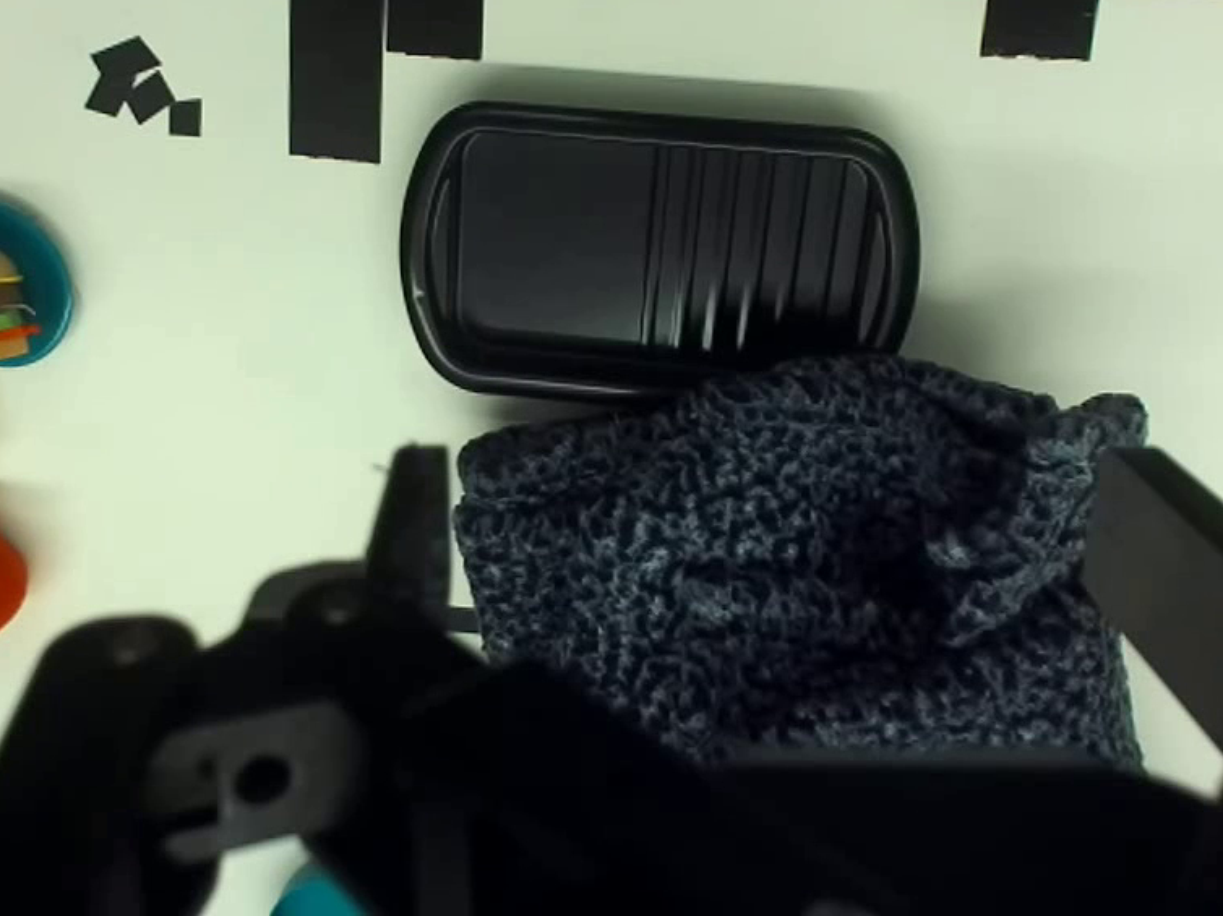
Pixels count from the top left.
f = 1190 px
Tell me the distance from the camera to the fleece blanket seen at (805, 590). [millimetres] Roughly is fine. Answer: About 549 mm.
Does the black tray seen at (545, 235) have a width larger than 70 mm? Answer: Yes
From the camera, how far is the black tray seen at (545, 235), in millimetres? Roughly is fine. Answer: Roughly 625 mm from the viewpoint.
